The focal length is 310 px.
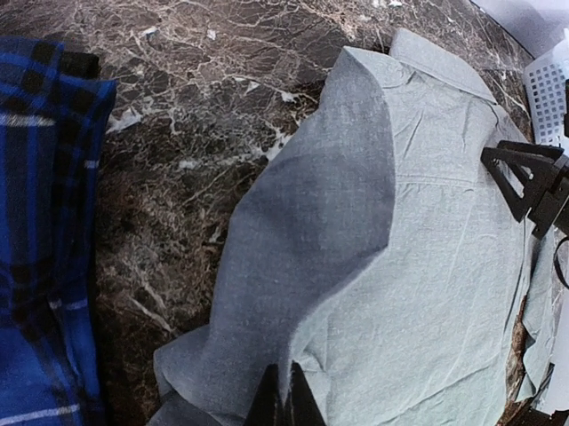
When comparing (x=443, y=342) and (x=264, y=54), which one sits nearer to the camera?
(x=264, y=54)

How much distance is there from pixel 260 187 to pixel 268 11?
119 millimetres

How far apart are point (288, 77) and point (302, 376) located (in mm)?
163

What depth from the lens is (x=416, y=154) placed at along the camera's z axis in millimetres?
207

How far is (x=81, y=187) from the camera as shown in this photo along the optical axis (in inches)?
3.64

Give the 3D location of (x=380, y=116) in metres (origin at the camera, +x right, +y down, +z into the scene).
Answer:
(0.062, -0.058, 0.167)

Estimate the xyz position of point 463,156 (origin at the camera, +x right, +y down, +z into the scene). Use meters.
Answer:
(0.166, -0.051, 0.233)

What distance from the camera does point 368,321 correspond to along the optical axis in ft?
0.666

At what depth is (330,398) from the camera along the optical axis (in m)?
0.190

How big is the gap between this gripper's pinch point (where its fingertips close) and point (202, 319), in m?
0.079

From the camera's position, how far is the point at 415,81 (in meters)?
0.207

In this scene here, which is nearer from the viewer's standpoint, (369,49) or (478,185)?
(369,49)

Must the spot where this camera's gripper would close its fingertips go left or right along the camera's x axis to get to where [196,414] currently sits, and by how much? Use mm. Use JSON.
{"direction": "left", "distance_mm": 46}

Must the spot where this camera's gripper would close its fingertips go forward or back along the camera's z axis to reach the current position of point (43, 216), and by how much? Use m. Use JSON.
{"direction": "back", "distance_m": 0.020}

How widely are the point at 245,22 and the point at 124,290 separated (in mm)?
172

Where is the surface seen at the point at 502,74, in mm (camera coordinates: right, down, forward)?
(306, -189, 304)

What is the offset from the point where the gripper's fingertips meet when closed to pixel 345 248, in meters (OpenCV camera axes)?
(0.032, -0.037, 0.058)

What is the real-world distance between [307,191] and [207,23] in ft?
0.385

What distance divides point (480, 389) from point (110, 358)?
372 millimetres

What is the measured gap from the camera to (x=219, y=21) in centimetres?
15.8

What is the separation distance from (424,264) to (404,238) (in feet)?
0.114

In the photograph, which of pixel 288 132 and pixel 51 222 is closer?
pixel 51 222

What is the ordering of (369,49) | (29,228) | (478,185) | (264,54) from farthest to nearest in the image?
(478,185) > (369,49) > (264,54) > (29,228)

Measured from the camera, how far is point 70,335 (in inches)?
3.98

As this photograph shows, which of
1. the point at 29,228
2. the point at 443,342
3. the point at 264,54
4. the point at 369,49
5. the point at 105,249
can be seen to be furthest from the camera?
the point at 443,342

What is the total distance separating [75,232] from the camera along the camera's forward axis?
95 millimetres

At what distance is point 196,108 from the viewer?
0.508 feet
